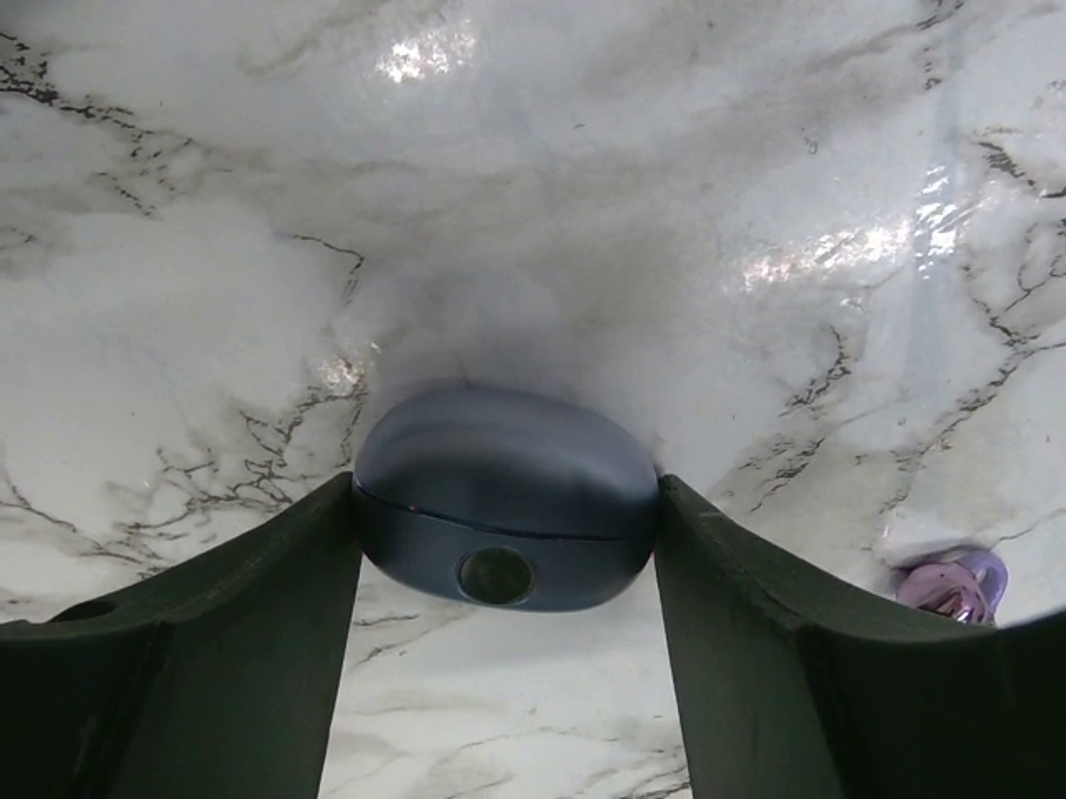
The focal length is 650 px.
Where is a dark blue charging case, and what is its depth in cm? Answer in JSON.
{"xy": [502, 498], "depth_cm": 12.0}
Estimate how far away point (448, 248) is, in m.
0.128
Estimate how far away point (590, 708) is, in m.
0.188
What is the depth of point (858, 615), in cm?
7.0
